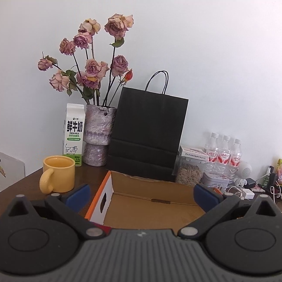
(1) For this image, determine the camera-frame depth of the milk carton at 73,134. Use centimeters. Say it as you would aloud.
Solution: Fifty-six centimetres.
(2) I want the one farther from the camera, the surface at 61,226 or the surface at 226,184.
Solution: The surface at 226,184.
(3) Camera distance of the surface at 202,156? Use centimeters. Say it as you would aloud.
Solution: Fifty-two centimetres.
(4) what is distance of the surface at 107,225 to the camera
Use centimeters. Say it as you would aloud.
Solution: Thirty-two centimetres.
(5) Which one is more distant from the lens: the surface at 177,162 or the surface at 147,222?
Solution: The surface at 177,162.
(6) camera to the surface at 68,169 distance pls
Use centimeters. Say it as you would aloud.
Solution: Thirty-nine centimetres.
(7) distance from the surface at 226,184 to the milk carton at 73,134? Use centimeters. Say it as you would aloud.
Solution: Sixty-three centimetres.
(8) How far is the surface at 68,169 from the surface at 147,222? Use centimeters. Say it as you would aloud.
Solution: Twenty-four centimetres.
